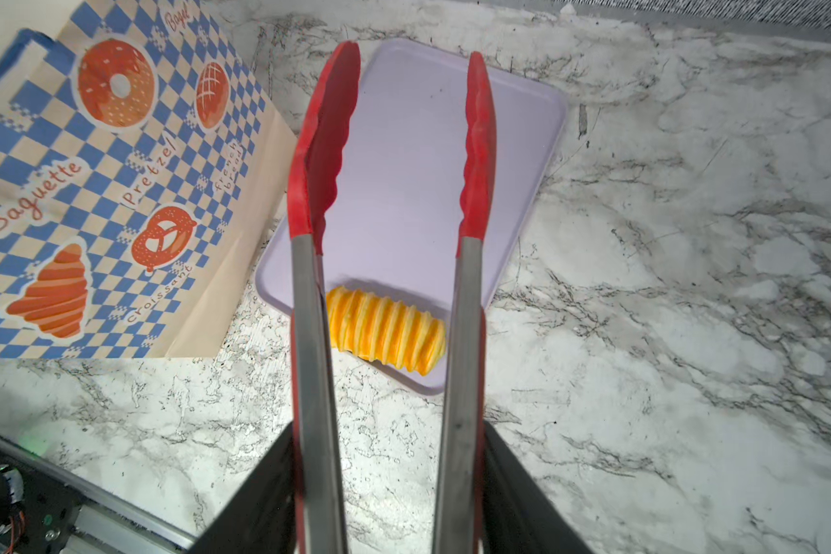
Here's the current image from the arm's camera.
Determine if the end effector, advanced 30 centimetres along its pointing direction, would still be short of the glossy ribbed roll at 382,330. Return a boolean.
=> False
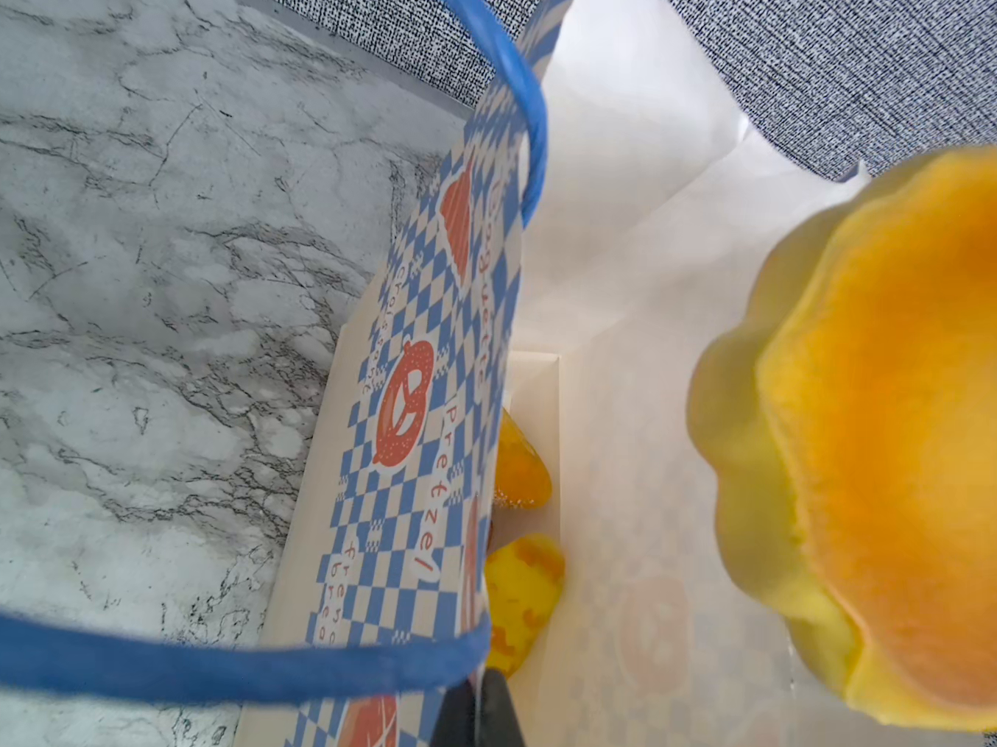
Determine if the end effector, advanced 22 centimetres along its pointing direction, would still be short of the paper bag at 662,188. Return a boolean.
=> False
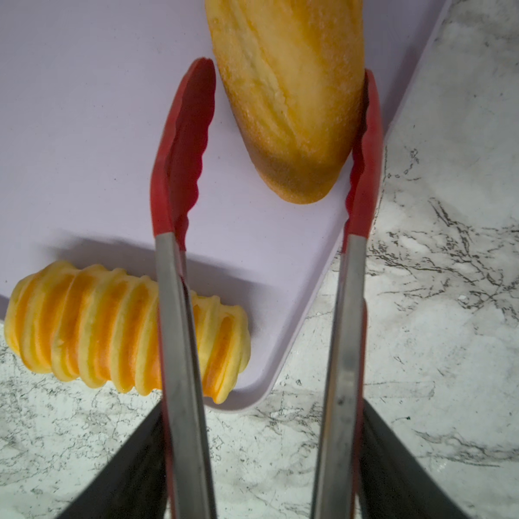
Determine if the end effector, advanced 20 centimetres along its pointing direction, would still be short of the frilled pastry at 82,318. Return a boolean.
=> False
